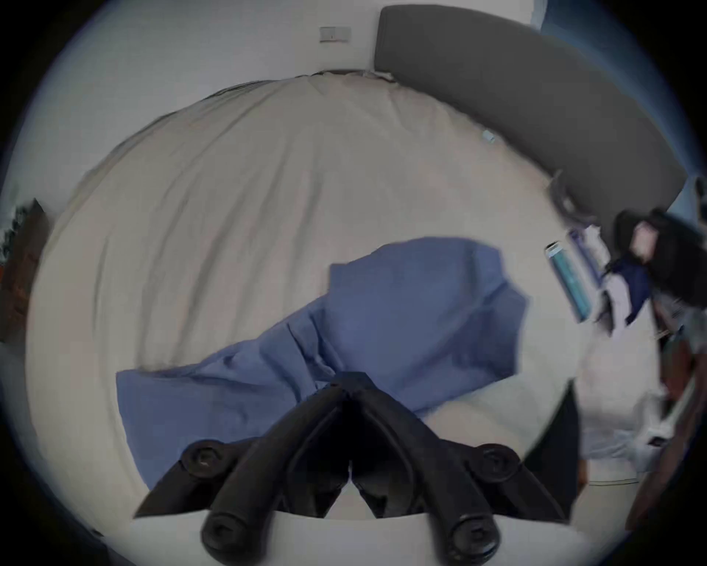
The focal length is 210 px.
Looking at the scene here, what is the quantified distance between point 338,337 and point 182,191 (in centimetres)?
35.0

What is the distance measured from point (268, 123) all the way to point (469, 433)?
0.64 meters

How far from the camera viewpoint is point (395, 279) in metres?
0.19

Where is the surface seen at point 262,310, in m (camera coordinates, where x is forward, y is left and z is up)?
(0.186, 0.086, -0.026)

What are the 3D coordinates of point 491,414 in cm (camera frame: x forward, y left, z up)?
(16.1, -14.6, -13.8)

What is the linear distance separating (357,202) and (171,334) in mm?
271

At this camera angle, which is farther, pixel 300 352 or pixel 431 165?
pixel 431 165

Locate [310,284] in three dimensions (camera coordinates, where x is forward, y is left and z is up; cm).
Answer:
(20.3, 4.2, -0.1)

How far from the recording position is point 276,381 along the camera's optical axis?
151 mm

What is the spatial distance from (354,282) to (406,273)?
0.163ft

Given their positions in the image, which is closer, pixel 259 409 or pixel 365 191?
pixel 259 409

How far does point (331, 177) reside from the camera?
0.28 metres

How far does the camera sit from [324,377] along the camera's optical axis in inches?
6.03

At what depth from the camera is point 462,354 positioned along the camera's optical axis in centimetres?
18.0

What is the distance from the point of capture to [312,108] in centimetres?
42.1

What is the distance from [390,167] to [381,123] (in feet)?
0.69

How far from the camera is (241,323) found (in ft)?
0.58

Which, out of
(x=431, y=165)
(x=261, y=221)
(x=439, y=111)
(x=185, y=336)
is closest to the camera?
(x=185, y=336)

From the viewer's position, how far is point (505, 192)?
329 mm

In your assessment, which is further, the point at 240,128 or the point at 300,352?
the point at 240,128

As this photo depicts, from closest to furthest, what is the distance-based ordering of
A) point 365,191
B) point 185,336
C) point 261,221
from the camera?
point 185,336 → point 261,221 → point 365,191

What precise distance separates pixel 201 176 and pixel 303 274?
28.8 cm

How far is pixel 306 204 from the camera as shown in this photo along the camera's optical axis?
0.819 feet
